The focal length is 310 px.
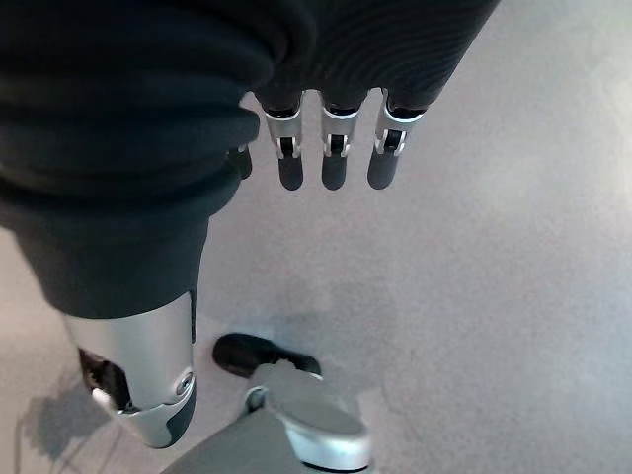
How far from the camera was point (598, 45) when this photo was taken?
25.38 inches

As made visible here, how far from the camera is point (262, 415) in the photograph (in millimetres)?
253

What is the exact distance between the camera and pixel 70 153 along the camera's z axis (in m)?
0.054

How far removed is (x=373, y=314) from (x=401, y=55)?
52.1 centimetres

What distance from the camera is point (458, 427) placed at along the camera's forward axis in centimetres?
52.0

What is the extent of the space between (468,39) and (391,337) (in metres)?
0.532

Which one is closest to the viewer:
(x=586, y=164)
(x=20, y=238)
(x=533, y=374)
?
(x=20, y=238)

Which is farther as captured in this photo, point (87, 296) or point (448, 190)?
point (448, 190)

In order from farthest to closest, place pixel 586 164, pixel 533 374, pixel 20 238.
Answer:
pixel 586 164
pixel 533 374
pixel 20 238

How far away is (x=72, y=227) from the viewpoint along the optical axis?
0.064 meters

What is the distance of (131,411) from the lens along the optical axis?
11.5cm

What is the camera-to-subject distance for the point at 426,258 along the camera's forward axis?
1.899ft

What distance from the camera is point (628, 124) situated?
605mm

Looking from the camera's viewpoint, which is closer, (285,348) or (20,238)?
(20,238)

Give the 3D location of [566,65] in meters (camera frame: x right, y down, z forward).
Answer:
(0.547, -0.384, 0.640)

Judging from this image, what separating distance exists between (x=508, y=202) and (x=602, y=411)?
381 mm

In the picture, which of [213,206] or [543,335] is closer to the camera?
[213,206]

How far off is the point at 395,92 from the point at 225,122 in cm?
6.8

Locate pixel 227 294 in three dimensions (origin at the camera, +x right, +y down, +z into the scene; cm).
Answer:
(-14.0, 8.2, 58.8)

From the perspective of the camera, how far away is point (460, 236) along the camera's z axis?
0.583 m

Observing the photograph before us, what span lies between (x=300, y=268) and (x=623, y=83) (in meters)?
0.761

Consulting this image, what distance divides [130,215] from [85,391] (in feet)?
2.203

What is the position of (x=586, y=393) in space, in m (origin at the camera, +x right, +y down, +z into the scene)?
(0.473, 0.237, 0.515)
